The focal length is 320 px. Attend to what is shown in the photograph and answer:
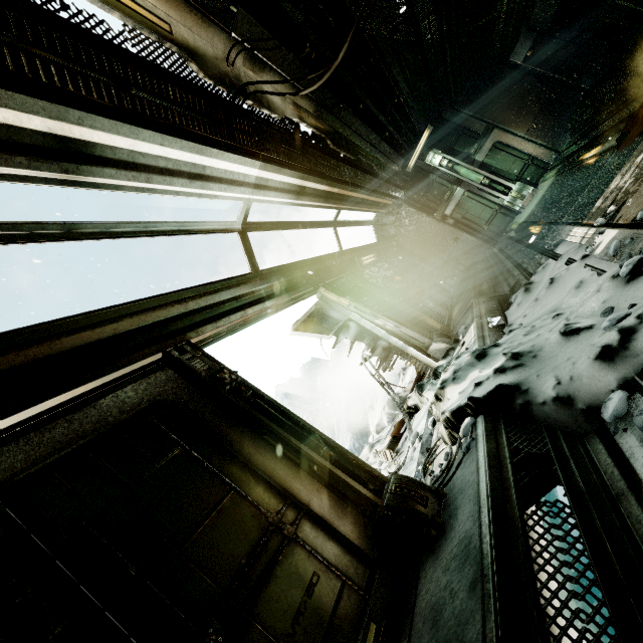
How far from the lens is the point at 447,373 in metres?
3.80

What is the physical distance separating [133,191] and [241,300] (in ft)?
5.74

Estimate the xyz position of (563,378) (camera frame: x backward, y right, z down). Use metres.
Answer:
(-2.47, 1.86, 0.44)

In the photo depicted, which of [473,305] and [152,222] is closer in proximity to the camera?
[152,222]

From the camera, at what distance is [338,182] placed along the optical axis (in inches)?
260

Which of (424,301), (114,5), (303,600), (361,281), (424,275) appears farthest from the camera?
(424,275)

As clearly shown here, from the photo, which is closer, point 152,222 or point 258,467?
point 258,467

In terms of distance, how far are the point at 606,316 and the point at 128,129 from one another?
4.13 meters

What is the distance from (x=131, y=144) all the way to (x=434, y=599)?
3878mm

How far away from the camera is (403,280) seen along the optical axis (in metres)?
9.99

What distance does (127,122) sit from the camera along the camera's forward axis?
2.52 metres

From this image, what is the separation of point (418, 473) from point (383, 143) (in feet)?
32.8

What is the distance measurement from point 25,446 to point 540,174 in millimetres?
14836

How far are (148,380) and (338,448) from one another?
177 cm

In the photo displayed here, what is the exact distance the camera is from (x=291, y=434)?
109 inches

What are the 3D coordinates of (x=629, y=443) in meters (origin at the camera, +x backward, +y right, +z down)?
(-1.86, 1.78, 0.71)

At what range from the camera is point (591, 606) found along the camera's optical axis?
53.0 inches

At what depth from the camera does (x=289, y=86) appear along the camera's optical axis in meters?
4.84

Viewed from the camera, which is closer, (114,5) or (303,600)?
(303,600)

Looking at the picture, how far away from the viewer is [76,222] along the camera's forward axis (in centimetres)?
261

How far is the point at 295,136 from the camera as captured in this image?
16.5ft

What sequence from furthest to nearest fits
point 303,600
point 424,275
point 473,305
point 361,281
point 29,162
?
point 424,275 > point 361,281 > point 473,305 > point 29,162 > point 303,600

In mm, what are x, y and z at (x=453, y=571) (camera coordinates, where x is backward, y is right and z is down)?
(-1874, 770, 1455)
